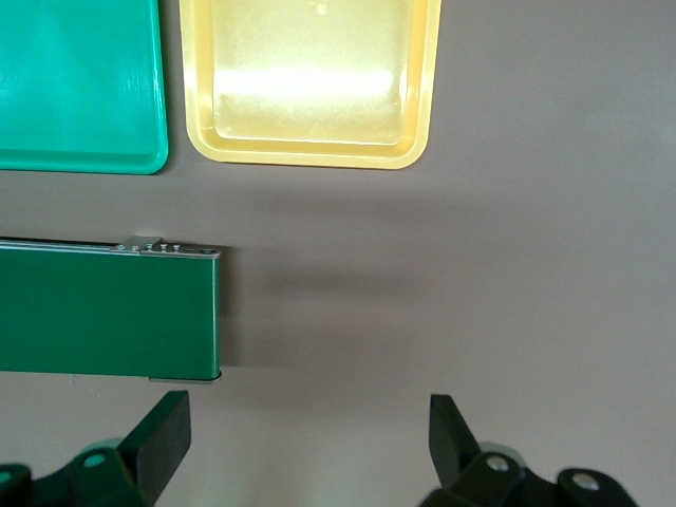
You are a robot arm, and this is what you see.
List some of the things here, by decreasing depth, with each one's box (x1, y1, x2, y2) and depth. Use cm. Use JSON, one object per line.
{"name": "yellow plastic tray", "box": [181, 0, 442, 169], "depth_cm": 45.8}
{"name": "green plastic tray", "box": [0, 0, 168, 174], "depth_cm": 45.1}

